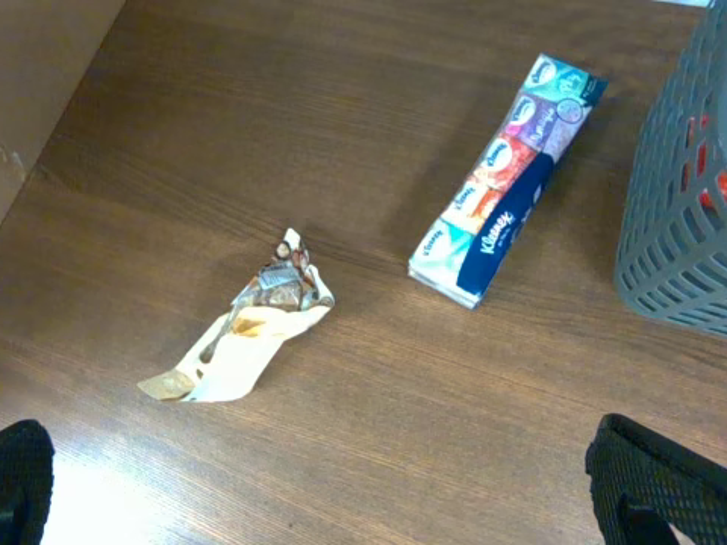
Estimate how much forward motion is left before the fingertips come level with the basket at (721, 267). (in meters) around 0.193 m
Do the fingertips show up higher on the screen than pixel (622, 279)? no
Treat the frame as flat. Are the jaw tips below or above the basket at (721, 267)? below
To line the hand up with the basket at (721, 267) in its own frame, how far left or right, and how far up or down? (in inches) right: 8.9 in and down: 2.1 in
